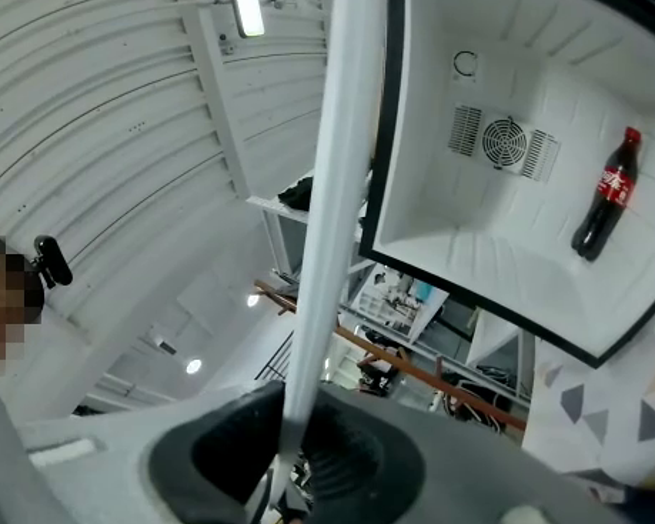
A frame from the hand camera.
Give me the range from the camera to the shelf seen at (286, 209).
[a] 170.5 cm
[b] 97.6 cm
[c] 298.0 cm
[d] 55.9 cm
b
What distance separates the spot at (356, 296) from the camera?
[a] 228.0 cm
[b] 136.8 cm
b
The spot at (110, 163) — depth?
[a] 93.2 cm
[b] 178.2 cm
a
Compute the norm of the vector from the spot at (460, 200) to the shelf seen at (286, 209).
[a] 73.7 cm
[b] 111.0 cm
a
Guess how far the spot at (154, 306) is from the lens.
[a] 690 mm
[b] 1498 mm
b
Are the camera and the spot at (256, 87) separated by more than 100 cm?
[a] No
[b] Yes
b
